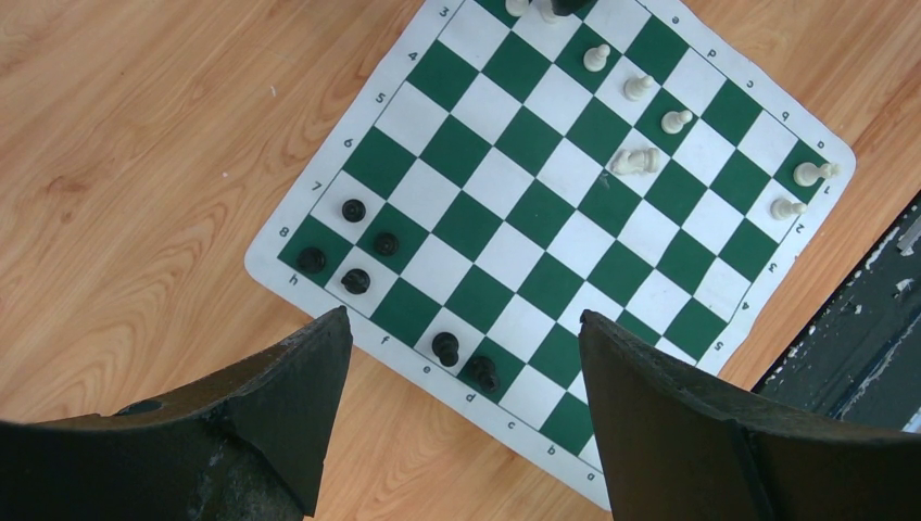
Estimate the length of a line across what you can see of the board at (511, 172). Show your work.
Physical size ≈ 33.6 cm
Edge pixels: (372, 74), (745, 337)
Size in pixels = √((745 − 372)² + (337 − 74)²) = 456 px
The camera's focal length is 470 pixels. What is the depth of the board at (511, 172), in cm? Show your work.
Distance = focal length × physical size / size in pixels = 470 × 33.6 / 456 = 34.6 cm
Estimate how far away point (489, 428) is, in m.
0.341
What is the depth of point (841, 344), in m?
0.372
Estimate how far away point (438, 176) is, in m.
0.326
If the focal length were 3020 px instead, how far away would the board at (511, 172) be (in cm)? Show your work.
Distance = focal length × physical size / size in pixels = 3020 × 33.6 / 456 = 222.5 cm
